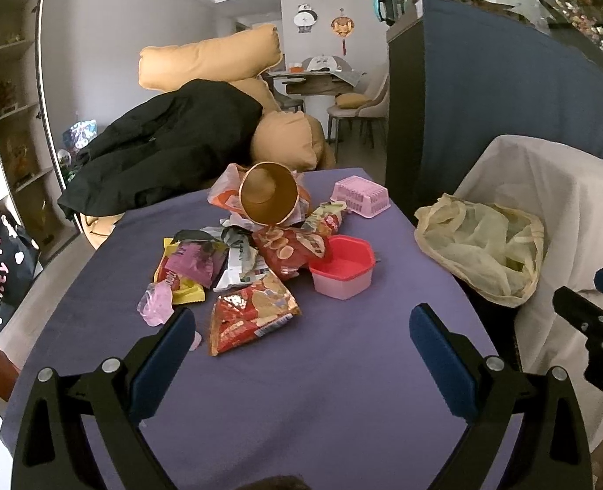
Camera-to-spot at pixel (x=276, y=409) range in centimetres? Just the number. Answer: 17.1
Camera-to-spot at pixel (x=137, y=308) range in centimetres? Just the number. Answer: 27.3
Camera-to-spot at pixel (x=379, y=368) range in centimetres? Just the number. Answer: 19.1
